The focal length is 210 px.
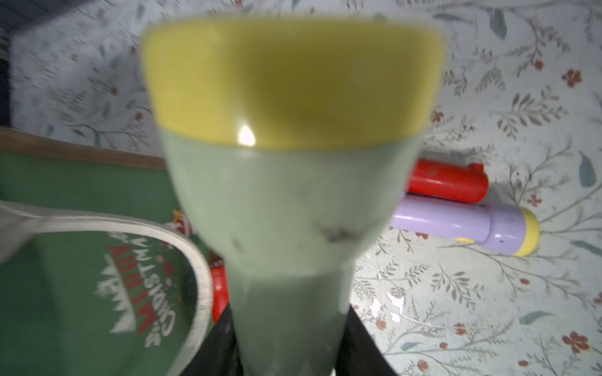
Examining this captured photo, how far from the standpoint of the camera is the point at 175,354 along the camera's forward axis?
0.210 metres

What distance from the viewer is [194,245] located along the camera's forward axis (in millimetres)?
193

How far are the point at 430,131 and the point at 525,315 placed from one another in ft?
0.663

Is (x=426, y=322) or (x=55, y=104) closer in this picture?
(x=426, y=322)

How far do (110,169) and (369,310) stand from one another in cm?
30.8

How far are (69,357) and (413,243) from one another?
0.991 feet

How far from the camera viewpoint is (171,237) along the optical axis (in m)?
0.180

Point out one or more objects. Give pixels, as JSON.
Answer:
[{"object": "pale green flashlight", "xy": [287, 195]}]

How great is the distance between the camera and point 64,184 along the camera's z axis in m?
0.154

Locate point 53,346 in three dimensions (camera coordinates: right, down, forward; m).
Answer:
(-0.134, 0.086, 0.119)

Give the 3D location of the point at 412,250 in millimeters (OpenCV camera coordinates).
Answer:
(142, 72, 246)

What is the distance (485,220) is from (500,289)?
0.085 meters

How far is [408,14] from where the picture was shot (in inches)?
10.08

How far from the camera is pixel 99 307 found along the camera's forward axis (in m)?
0.149

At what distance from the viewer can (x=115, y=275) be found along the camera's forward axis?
16.9 centimetres

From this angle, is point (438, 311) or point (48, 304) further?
point (438, 311)

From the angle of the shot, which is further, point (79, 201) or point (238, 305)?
point (79, 201)

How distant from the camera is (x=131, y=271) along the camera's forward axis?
0.187m
